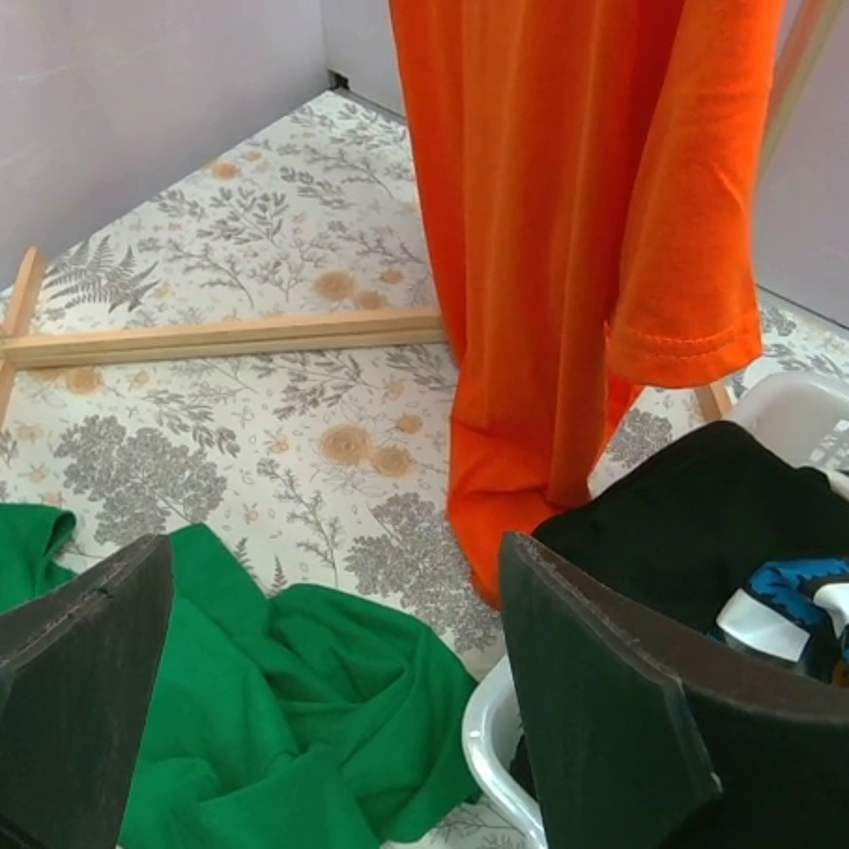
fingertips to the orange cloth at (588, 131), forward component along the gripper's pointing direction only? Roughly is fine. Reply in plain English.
To be level with the orange cloth at (588, 131), the gripper must still advance 8 in.
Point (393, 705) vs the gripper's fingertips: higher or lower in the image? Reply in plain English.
Point (393, 705) is lower in the image.
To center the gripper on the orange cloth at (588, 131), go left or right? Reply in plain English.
With respect to the fingers, the orange cloth at (588, 131) is located on the right.
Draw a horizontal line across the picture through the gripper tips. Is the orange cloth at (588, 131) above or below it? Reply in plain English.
In the picture, the orange cloth at (588, 131) is above the gripper tips.
